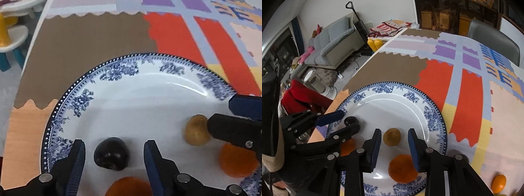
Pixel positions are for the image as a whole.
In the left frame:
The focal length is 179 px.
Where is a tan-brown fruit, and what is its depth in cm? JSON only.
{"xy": [196, 129], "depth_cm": 14.2}
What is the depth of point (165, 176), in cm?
8.1
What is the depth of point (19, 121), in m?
0.163
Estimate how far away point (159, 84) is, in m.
0.189
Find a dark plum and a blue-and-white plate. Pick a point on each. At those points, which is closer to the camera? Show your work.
Dark plum: at (111, 153), depth ≈ 12.9 cm
Blue-and-white plate: at (140, 88), depth ≈ 18.6 cm
Compare the depths: 12.9 < 18.6
Closer to the camera: dark plum
